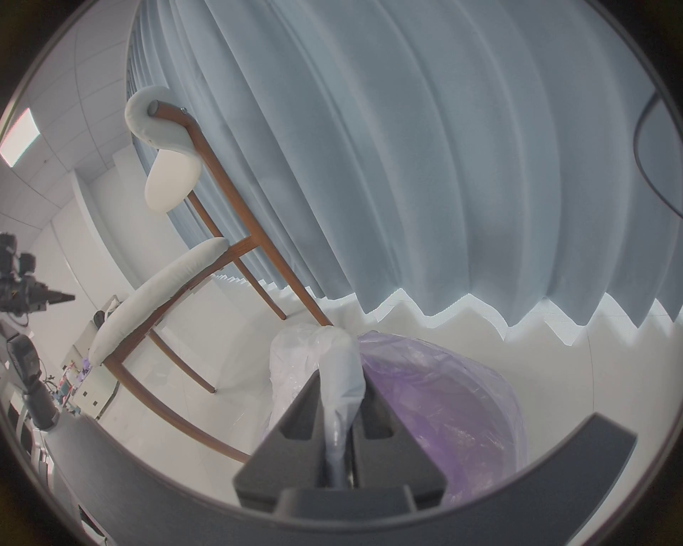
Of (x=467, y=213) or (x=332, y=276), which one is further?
(x=332, y=276)

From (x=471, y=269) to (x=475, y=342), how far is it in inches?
6.89

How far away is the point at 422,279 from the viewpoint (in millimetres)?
402

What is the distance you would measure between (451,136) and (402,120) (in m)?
0.102

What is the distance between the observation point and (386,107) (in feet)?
0.745

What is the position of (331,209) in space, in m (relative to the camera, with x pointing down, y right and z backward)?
(-0.150, -0.021, -0.419)

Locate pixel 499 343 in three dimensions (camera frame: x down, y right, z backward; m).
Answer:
(0.160, 0.364, -0.319)

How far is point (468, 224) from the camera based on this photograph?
0.334 m

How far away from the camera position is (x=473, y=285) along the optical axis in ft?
1.329

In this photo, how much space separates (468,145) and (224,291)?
178.7cm

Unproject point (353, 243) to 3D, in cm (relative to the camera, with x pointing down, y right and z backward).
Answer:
(-7.6, 3.4, -46.6)

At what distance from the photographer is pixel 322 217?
0.423 m

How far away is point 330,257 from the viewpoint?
601 millimetres

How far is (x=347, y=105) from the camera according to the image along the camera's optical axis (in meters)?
0.318

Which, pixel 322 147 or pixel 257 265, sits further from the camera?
pixel 257 265

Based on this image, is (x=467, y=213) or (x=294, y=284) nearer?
(x=467, y=213)

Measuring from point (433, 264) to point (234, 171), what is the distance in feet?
2.156

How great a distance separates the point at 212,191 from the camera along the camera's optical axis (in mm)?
692

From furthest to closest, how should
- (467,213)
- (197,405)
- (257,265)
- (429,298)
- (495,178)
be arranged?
(257,265) → (197,405) → (429,298) → (467,213) → (495,178)

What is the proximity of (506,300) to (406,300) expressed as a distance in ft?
0.970

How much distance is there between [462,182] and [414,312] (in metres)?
0.368

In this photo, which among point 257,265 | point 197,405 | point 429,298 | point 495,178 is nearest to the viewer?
point 495,178

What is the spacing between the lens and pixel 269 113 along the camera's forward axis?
0.988 ft
